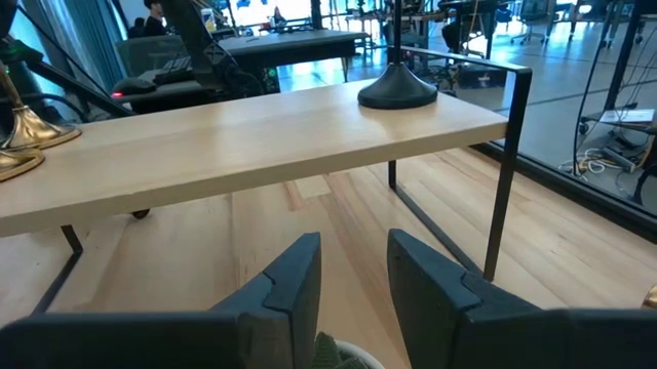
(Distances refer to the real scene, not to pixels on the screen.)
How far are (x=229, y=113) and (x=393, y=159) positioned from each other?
0.175m

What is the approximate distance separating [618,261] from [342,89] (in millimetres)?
309

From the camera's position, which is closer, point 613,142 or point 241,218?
point 241,218

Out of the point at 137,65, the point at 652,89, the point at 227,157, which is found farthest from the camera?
the point at 652,89

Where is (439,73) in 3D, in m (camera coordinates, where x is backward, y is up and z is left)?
(-3.780, 1.287, -1.285)

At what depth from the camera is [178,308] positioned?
0.301m

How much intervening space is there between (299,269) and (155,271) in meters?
0.335

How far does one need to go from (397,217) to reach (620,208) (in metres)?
0.229

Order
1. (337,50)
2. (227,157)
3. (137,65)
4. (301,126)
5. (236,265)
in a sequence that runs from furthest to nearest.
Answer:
(137,65)
(337,50)
(236,265)
(301,126)
(227,157)

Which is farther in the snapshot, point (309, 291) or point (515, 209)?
point (515, 209)

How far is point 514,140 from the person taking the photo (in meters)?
0.224

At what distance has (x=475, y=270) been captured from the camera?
30.7 cm

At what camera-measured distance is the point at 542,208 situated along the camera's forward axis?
38.1cm

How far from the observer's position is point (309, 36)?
1088 mm

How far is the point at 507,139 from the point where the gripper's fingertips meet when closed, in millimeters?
169

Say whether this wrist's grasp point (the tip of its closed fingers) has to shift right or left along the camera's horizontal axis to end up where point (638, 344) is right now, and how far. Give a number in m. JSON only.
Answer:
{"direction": "right", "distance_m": 0.023}

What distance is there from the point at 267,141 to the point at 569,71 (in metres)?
4.674

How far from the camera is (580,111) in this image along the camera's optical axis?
2.680m

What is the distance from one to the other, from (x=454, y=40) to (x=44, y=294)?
4.700 metres

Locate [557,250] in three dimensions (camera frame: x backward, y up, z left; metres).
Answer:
(-0.318, -0.063, -0.223)

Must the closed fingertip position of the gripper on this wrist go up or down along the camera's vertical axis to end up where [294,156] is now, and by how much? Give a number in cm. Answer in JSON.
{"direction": "up", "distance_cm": 3.6}

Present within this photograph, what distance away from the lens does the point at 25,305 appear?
321mm

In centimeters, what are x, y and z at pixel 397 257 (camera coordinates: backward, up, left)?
(-9.3, -2.0, -2.0)

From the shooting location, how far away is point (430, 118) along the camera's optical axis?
0.808ft

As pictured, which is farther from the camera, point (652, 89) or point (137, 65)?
point (652, 89)

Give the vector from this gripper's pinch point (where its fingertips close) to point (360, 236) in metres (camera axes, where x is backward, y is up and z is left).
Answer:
(-0.260, -0.038, -0.026)

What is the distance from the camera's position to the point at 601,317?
3.6 centimetres
